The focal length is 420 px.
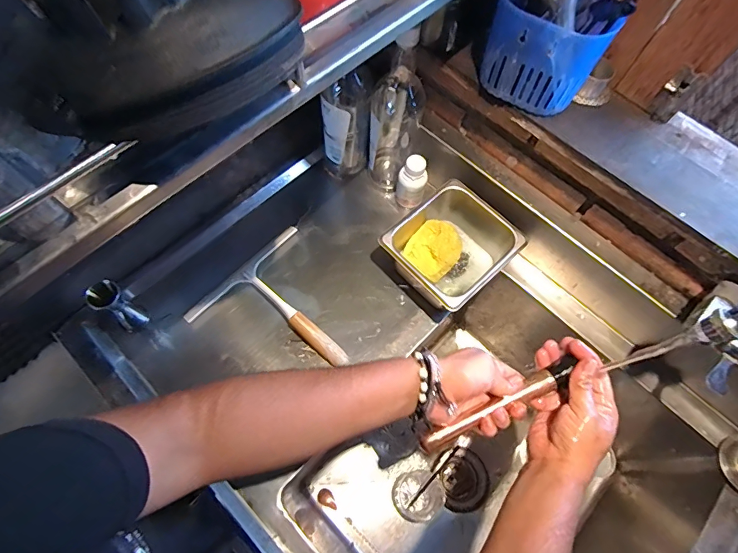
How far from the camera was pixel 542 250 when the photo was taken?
2.240 ft

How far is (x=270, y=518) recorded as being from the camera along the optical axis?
0.550 metres

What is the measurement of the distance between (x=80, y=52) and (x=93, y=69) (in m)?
0.012

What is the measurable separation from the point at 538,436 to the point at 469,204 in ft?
1.224

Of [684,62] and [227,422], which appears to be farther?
[684,62]

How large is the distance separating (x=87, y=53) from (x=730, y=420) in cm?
85.8

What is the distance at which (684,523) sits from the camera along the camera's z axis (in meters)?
0.620

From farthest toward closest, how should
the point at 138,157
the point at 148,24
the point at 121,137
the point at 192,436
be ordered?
the point at 192,436 → the point at 138,157 → the point at 121,137 → the point at 148,24

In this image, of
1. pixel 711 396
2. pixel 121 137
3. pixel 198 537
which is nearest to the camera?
pixel 121 137

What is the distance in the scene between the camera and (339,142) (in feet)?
2.290

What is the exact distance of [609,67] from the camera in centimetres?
56.4

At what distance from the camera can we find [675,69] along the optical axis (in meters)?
0.512

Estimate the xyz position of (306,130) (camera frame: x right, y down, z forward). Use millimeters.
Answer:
(-109, -255, 737)

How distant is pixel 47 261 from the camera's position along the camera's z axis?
0.272m

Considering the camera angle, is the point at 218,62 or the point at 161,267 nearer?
the point at 218,62

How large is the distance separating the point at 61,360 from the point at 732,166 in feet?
5.623

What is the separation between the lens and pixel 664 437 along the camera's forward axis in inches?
29.29

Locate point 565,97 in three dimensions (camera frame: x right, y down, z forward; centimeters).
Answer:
(24.7, -22.5, 53.1)

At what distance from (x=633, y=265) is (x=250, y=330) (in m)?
0.578

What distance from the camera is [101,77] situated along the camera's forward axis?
0.715 ft

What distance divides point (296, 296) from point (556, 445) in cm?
42.8

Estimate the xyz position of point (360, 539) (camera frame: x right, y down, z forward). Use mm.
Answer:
(-16, 499, 802)
